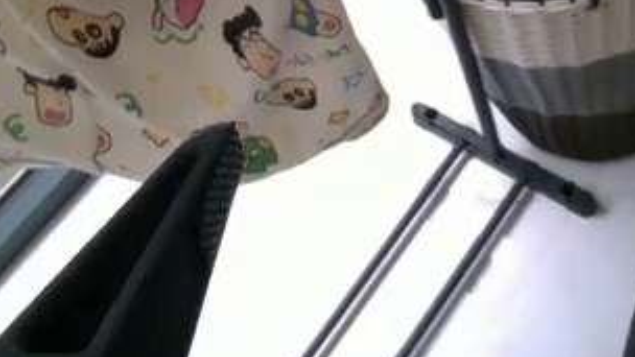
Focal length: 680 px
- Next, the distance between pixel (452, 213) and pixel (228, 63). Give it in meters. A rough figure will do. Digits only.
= 0.8
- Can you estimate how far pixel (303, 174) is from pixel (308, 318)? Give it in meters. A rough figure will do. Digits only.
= 0.3
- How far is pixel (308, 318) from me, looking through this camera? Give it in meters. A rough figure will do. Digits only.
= 1.2
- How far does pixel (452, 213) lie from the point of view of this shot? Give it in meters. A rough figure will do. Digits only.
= 1.2
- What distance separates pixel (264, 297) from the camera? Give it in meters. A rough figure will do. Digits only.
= 1.3
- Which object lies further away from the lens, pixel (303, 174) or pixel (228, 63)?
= pixel (303, 174)
